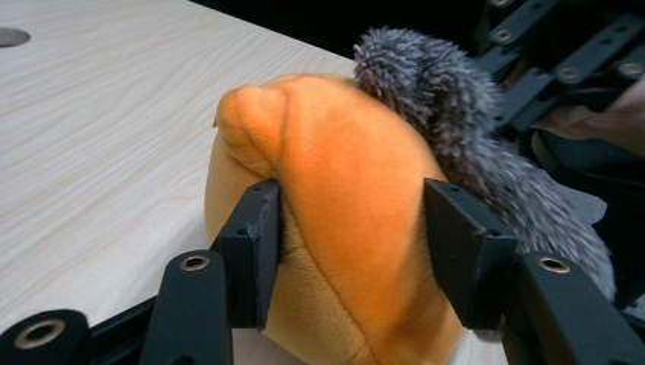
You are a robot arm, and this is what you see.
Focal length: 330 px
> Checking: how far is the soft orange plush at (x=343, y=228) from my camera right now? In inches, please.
3.5 in.
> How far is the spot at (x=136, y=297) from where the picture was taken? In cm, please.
17.2 cm.
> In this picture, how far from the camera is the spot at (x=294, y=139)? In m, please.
0.093 m.
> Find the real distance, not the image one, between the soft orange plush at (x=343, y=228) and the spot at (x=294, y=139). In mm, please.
28 mm.
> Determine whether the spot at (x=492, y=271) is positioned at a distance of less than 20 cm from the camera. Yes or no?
Yes.
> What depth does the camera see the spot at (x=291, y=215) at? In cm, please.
9.3 cm.
